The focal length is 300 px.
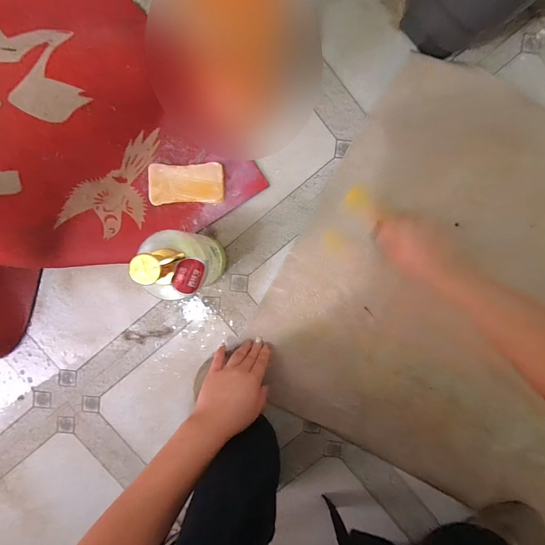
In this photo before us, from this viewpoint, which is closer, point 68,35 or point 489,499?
point 68,35

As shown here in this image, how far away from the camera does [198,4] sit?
14.12 inches

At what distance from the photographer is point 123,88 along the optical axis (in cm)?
38.7

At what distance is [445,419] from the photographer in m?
0.483

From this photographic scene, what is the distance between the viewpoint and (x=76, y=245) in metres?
0.433

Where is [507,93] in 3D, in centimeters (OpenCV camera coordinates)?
(34.3, -26.2, 43.8)

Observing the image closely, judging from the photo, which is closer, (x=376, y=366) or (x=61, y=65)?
(x=61, y=65)

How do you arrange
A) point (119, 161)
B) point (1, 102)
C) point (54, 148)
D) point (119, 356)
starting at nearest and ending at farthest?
point (1, 102) < point (54, 148) < point (119, 161) < point (119, 356)

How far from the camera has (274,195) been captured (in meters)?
0.447

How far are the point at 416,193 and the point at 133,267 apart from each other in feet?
1.302

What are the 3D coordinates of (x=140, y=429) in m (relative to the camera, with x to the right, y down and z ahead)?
(-0.211, 0.251, 0.478)

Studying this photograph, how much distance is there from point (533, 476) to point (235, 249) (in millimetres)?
580

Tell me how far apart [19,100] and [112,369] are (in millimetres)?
369

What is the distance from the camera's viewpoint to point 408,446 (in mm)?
487

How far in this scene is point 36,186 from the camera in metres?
0.375

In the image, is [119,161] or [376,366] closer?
[119,161]

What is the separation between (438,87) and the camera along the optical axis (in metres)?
0.425

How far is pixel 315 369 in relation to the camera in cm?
47.6

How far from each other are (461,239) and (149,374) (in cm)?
52.3

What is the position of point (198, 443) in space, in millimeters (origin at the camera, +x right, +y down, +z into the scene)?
(-76, 177, 310)

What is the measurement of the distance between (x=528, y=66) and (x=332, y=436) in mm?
629

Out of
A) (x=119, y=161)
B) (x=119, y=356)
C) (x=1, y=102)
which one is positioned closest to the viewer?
(x=1, y=102)

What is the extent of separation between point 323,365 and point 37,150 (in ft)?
1.575
